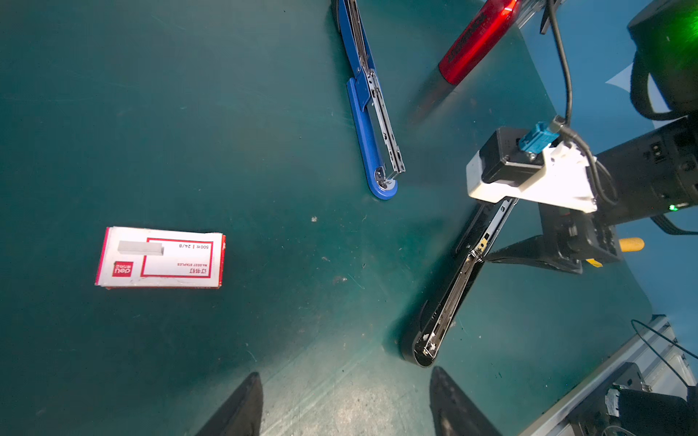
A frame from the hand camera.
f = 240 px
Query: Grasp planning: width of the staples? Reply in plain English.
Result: The breadth of the staples is about 1.5 inches.
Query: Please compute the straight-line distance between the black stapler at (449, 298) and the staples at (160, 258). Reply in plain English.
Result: As the crow flies, the black stapler at (449, 298) to the staples is 9.9 inches.
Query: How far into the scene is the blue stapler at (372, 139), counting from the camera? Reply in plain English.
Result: Measured from the camera, the blue stapler at (372, 139) is 11.0 inches away.
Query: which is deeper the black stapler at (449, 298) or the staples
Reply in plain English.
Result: Ranking the black stapler at (449, 298) and the staples by depth, the farther comes out as the black stapler.
